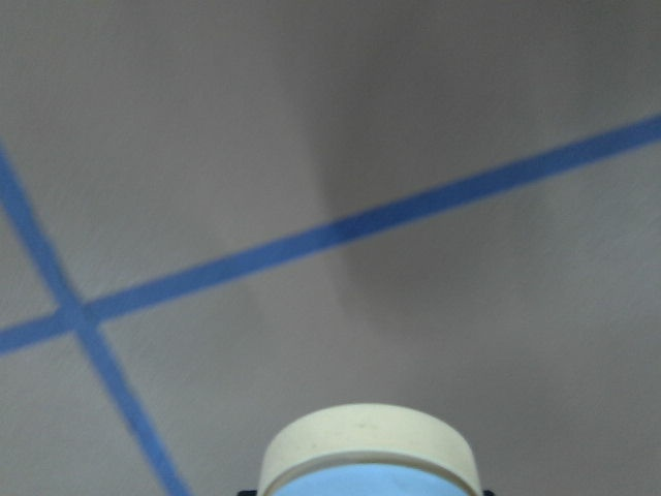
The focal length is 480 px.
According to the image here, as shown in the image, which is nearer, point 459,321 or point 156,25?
point 156,25

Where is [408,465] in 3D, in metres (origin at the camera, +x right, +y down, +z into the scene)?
(0.019, 0.052, 0.115)

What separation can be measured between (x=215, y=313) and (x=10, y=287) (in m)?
0.08

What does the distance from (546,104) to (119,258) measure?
18.2cm

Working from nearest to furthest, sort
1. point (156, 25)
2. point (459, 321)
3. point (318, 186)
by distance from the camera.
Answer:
point (156, 25) → point (318, 186) → point (459, 321)

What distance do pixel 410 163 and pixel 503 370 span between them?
10.9cm

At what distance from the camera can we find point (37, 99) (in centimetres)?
17.0

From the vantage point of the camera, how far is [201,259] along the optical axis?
0.20m

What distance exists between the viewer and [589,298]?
0.22 meters

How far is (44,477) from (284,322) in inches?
5.51

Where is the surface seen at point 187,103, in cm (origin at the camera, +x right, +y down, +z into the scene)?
(-5.2, -5.3, 17.5)

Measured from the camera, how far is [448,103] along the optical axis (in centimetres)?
18.5

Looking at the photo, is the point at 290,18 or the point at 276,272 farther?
the point at 276,272

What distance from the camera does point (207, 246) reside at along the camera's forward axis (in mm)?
196

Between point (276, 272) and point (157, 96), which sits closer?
point (157, 96)

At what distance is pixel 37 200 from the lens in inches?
7.22

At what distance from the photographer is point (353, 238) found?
0.20 meters

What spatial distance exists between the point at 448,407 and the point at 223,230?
13.5cm

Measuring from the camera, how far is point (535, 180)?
197mm

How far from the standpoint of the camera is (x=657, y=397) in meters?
0.24

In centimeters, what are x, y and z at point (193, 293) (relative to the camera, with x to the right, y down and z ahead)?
(-5.8, 1.8, 20.2)

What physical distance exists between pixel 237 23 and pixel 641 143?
16.7cm

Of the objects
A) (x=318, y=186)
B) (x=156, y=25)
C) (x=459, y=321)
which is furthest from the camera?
(x=459, y=321)
